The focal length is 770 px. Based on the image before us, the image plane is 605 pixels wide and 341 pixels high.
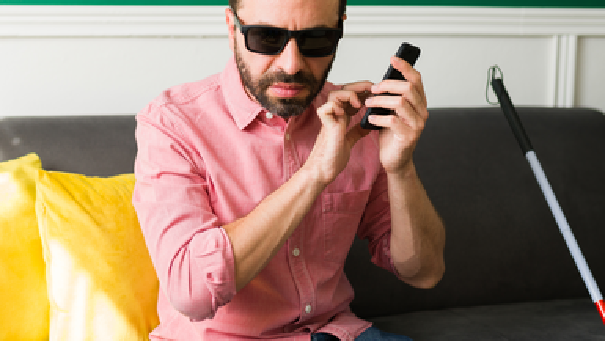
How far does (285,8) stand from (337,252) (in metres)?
0.50

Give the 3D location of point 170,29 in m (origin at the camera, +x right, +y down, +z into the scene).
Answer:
(-0.38, -0.41, 2.20)

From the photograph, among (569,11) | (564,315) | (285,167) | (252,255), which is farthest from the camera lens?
(569,11)

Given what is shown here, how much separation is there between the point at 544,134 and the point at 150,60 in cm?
116

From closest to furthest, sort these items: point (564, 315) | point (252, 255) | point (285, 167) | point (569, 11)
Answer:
point (252, 255), point (285, 167), point (564, 315), point (569, 11)

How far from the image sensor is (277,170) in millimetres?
1466

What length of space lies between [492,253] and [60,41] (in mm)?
1322

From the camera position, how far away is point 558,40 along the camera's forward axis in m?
2.62

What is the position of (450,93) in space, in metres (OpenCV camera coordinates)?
(0.46, -0.25, 2.52)

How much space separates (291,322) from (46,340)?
526mm

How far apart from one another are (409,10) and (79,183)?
4.03 feet

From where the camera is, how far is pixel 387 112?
4.46 ft

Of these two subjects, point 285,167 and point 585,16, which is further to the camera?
point 585,16

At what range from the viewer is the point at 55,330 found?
153 cm

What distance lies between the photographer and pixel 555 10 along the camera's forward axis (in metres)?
2.58

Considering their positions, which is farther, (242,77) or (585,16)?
(585,16)

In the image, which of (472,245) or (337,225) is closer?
(337,225)

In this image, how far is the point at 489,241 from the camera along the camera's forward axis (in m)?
2.14

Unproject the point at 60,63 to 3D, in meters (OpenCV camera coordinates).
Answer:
(-0.68, -0.30, 2.13)

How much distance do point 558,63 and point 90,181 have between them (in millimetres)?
1660

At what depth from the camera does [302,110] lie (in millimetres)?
1416

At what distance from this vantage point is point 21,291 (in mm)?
1518

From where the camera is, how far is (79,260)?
1.53m
